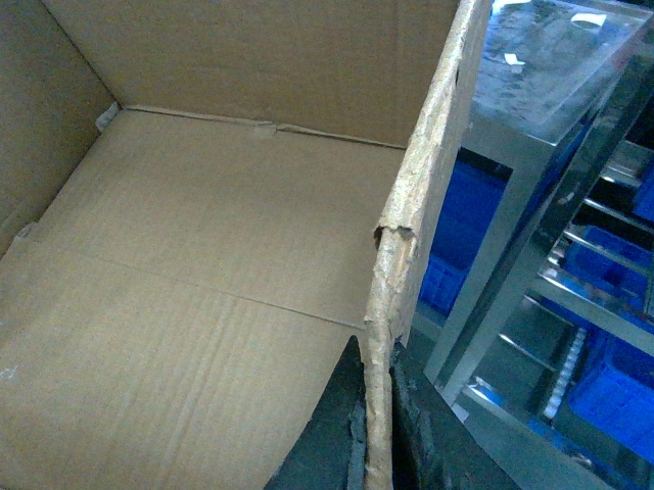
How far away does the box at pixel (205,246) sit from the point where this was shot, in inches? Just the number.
12.0
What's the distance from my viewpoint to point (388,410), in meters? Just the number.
0.077
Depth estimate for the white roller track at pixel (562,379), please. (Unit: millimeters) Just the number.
959
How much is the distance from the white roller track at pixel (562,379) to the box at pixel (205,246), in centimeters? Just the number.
96.4
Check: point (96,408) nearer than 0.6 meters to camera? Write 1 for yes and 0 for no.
1
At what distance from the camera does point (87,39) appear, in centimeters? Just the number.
31.3
